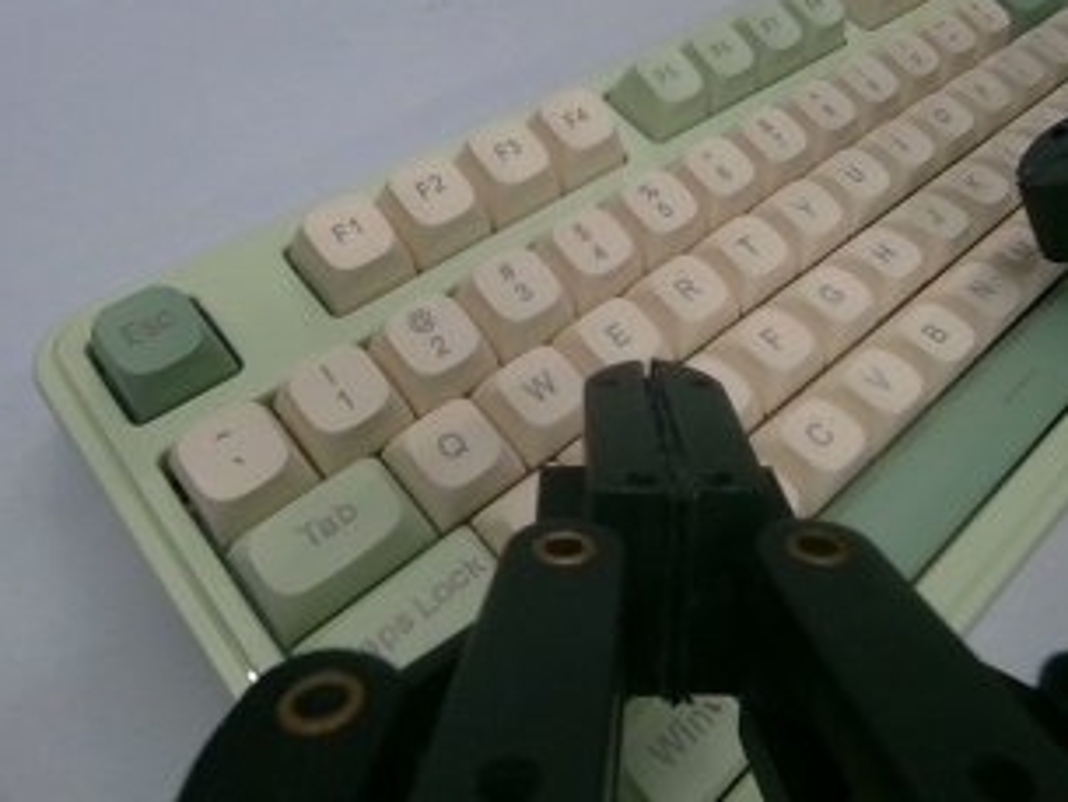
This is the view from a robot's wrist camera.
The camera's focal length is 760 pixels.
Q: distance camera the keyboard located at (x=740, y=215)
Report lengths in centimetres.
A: 17 centimetres
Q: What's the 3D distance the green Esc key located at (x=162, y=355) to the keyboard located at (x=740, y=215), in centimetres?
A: 12 centimetres
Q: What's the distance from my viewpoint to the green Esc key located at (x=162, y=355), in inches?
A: 5 inches
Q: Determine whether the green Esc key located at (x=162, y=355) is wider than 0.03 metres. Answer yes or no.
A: no
